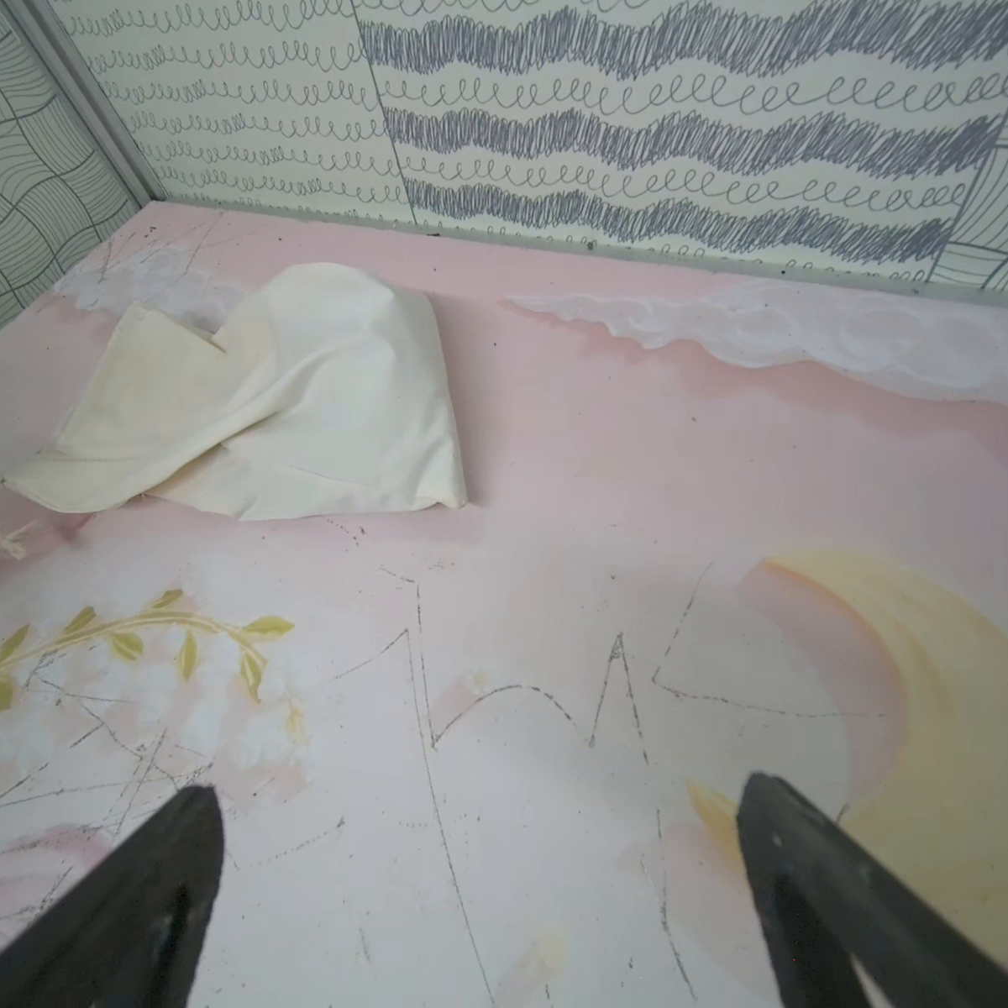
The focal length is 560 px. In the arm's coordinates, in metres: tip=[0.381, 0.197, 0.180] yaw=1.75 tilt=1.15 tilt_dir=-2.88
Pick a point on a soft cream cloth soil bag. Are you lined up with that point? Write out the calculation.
Soft cream cloth soil bag: pixel (290, 414)
Spot straight below the gripper: (553, 908)
Gap right in the picture ≈ -0.137 m
Gap up in the picture ≈ 0.228 m
Picture right, in the arm's axes = (cos(yaw), sin(yaw)) = (cos(1.75), sin(1.75)) = (-0.178, 0.984)
Picture up, in the arm's axes = (-sin(yaw), cos(yaw)) = (-0.984, -0.178)
Move = gap right * picture right + gap up * picture up = -0.137 * (-0.178, 0.984) + 0.228 * (-0.984, -0.178) = (-0.200, -0.175) m
Target = tip + move = (0.381, 0.197) + (-0.200, -0.175) = (0.181, 0.022) m
Distance to move = sqrt((-0.200)^2 + (-0.175)^2) = 0.266 m
Lined up (within 0.02 m)? 0.266 >= 0.02, so no
